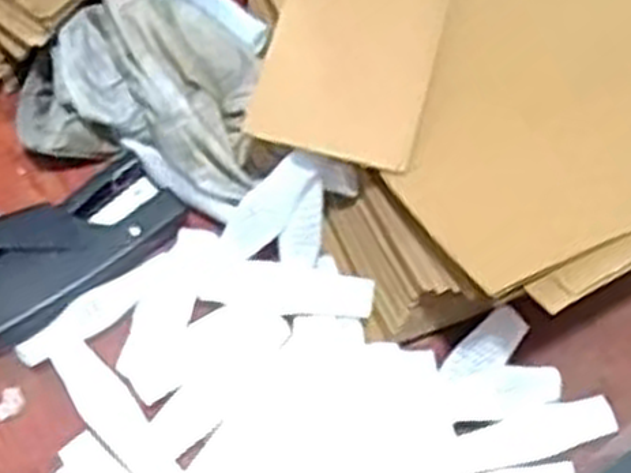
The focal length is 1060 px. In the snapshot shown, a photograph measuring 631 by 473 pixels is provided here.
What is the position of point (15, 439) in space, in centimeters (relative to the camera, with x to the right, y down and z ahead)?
(-15.1, 10.2, 53.3)

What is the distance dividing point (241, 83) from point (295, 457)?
201mm

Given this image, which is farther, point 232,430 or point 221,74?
point 221,74

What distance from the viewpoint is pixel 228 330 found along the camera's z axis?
21.48 inches

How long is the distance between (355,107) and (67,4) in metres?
0.170

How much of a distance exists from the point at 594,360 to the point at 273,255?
180 mm

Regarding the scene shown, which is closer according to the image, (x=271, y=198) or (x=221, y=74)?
(x=271, y=198)

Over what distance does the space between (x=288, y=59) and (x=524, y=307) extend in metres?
0.179

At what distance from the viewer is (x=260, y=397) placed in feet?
1.743

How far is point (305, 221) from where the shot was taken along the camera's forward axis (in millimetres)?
547

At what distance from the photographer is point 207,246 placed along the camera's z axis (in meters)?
0.561

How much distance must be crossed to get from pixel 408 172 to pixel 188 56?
0.153 metres

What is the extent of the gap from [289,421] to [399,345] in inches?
2.73

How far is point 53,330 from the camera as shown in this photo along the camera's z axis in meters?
0.546

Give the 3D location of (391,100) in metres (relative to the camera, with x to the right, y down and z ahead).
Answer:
(0.037, -0.066, 0.516)

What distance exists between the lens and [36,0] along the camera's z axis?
1.846 feet

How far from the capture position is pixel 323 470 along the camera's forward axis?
0.520 meters

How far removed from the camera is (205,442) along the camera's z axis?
0.524 metres

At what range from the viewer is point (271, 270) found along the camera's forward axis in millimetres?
552

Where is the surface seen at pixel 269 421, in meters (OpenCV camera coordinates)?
(-0.023, 0.093, 0.527)
